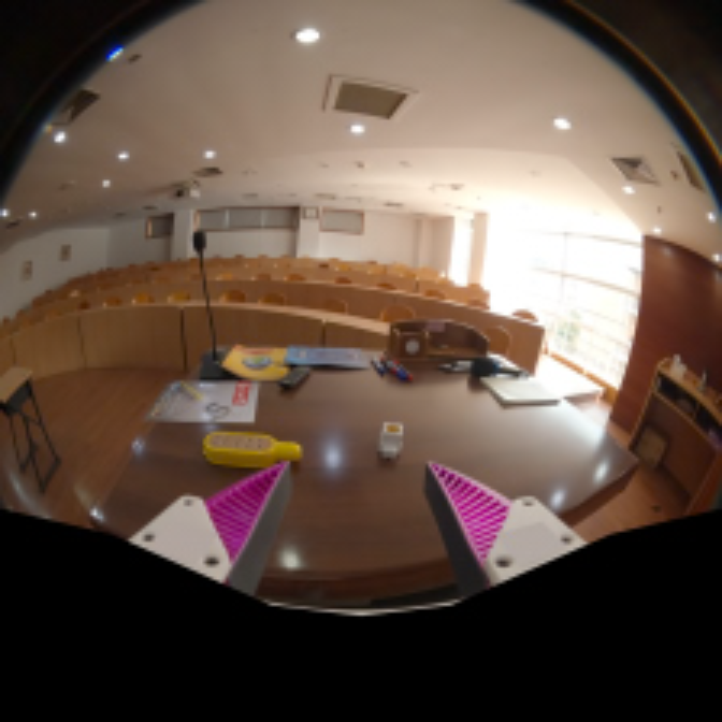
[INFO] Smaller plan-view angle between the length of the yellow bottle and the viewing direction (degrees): 79
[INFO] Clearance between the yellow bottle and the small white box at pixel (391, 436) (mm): 151
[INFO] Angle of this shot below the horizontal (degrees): 20
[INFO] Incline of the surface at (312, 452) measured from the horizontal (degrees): 0
